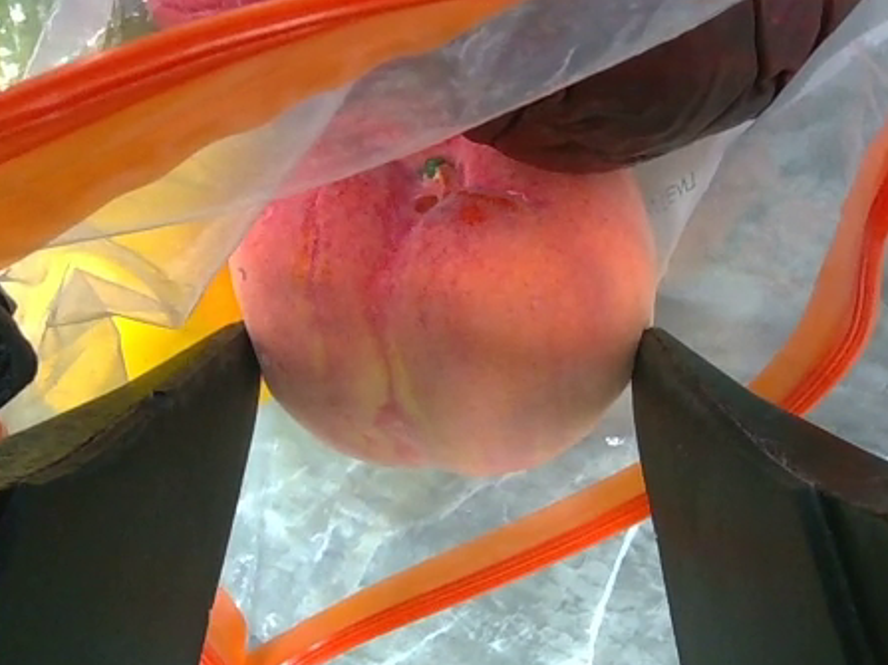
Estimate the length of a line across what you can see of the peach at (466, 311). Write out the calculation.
Real span ~ 7.2 cm
Endpoints: (266, 379), (652, 250)
Span in pixels = sqrt((652 - 266)**2 + (379 - 250)**2) = 407 px
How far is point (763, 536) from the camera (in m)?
0.082
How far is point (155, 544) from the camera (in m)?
0.101
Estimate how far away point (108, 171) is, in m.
0.072
